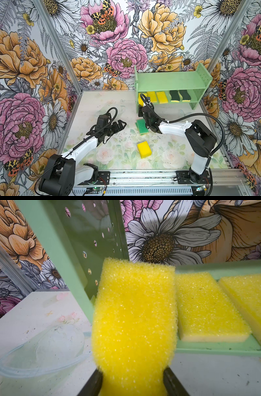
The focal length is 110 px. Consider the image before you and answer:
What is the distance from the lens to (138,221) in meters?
0.327

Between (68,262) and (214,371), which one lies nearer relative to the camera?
(68,262)

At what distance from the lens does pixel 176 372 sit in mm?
216

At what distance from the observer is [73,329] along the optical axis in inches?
13.33

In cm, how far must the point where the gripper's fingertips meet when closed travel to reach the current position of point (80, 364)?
22.5

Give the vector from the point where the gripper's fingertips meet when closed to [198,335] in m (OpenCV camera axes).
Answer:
(0.076, -0.014, 0.030)

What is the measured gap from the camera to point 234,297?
146 mm

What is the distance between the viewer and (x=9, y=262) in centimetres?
49.6

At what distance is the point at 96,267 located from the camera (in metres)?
0.127

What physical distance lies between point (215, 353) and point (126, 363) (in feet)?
0.386

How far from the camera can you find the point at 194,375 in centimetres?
20.8

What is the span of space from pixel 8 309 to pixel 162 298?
711 mm

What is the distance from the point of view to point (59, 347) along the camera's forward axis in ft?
0.977

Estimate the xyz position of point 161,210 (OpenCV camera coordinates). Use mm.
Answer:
(83, -217, 301)

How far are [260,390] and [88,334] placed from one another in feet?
1.235

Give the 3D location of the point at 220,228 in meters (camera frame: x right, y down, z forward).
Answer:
(0.244, -0.177, 0.301)

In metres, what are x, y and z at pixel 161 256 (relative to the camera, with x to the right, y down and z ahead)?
(0.106, -0.129, 0.376)

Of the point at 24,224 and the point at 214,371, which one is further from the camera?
the point at 24,224

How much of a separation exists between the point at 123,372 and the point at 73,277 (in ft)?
0.227

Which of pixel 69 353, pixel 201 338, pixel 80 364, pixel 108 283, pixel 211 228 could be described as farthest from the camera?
pixel 211 228

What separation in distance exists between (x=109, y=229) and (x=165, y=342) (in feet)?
0.566

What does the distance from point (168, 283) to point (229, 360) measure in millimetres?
251

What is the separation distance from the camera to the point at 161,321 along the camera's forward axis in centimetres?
8.2

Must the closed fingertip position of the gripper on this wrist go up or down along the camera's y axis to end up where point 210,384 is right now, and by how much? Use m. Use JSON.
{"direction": "down", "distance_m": 0.097}

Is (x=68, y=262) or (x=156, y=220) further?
(x=156, y=220)

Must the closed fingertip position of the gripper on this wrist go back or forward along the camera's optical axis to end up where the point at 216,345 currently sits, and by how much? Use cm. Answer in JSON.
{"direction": "forward", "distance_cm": 3.4}

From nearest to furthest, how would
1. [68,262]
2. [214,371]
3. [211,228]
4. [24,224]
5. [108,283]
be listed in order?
[68,262] < [108,283] < [214,371] < [211,228] < [24,224]
